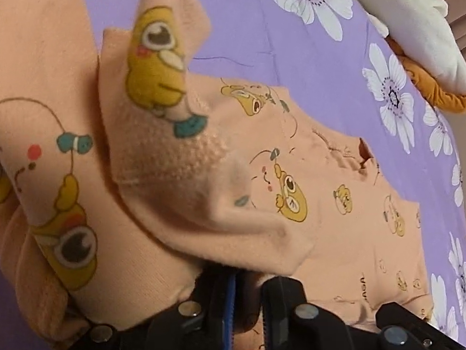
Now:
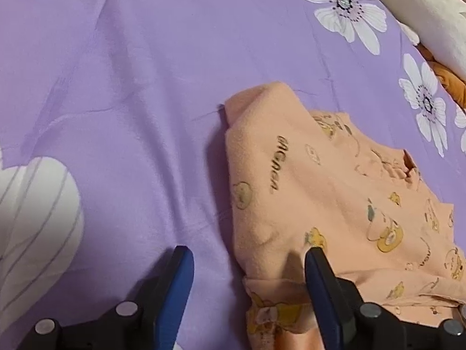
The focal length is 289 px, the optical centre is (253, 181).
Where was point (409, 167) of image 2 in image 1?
[365, 157]
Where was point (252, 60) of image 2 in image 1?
hidden
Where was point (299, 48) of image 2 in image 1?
[239, 19]
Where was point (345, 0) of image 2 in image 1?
out of view
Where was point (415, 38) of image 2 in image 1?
[383, 30]
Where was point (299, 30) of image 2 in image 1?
[245, 3]
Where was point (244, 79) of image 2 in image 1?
hidden
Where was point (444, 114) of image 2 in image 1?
[412, 109]
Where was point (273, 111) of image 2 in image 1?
hidden
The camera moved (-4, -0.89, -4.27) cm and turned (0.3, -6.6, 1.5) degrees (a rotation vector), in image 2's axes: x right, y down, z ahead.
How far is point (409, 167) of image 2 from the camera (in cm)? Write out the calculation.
Same point in image 1: (365, 157)
Lens distortion: too large to triangulate
Estimated depth ≈ 29.8 cm
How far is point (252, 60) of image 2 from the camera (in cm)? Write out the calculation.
Same point in image 1: hidden, so can't triangulate
Estimated depth ≈ 21.5 cm
